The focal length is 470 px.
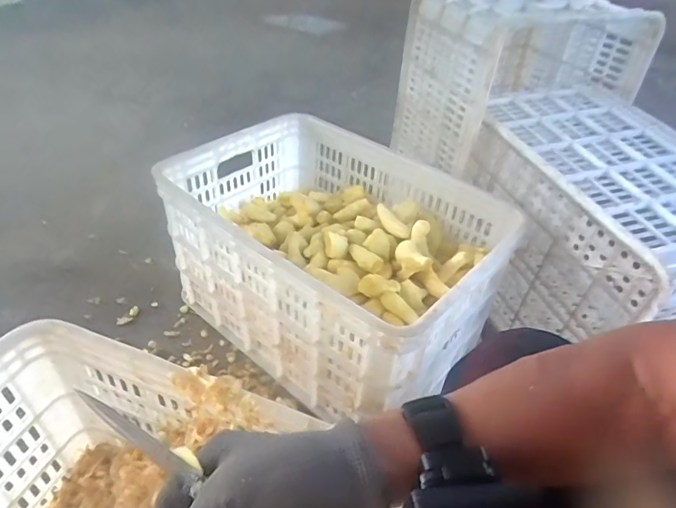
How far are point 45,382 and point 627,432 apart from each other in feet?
1.886

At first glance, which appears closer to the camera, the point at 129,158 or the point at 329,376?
the point at 329,376

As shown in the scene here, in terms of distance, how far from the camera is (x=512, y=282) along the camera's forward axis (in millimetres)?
835

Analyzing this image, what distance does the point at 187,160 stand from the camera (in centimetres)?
80.2

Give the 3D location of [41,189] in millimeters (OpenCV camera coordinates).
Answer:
(-707, -153, 1129)

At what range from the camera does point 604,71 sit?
1.057 meters

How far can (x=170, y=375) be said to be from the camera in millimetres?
467

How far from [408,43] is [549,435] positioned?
30.57 inches

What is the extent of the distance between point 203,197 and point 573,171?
0.622 m

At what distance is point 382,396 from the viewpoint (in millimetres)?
617

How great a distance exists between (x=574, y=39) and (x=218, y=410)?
3.497 feet

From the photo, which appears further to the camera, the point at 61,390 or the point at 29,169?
the point at 29,169

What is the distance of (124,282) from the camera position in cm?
96.2

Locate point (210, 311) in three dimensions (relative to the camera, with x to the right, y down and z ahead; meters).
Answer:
(-0.234, 0.105, 0.868)

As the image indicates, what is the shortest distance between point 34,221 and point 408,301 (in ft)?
2.898

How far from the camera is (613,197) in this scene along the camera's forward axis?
2.269ft

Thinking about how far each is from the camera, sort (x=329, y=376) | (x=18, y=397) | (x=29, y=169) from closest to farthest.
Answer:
1. (x=18, y=397)
2. (x=329, y=376)
3. (x=29, y=169)

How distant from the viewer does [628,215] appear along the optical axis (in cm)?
65.6

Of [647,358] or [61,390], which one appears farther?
[61,390]

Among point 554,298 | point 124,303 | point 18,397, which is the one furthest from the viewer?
point 124,303

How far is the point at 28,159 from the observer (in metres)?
1.288

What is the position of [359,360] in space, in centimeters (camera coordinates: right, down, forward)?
(2.8, 13.8, 61.3)

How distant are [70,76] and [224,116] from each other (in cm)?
74.2
